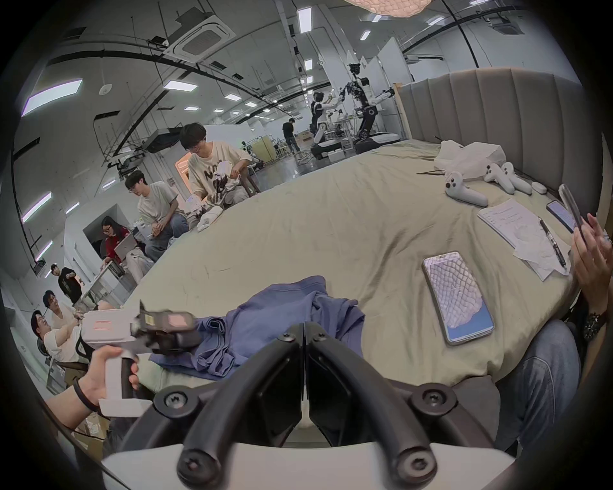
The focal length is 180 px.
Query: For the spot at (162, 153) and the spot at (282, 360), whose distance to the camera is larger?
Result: the spot at (162, 153)
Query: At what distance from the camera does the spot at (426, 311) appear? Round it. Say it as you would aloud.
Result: twenty-one centimetres
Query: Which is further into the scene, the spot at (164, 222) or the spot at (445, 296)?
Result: the spot at (164, 222)
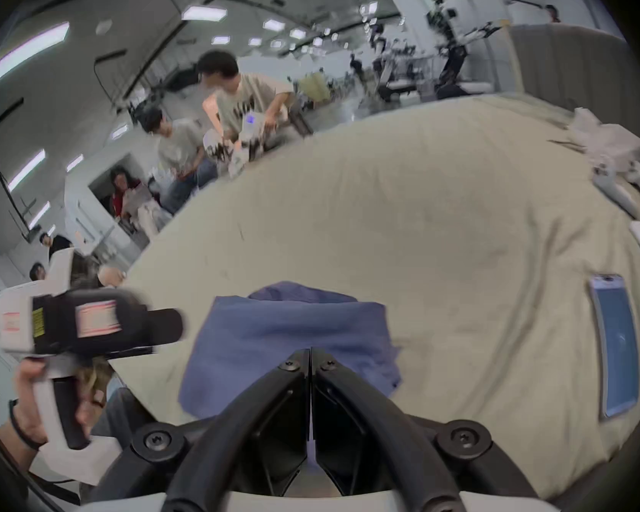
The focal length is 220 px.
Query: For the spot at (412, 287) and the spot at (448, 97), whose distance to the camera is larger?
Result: the spot at (448, 97)
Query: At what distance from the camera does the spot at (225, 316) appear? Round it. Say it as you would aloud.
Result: nineteen centimetres
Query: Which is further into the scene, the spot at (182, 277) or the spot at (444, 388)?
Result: the spot at (182, 277)
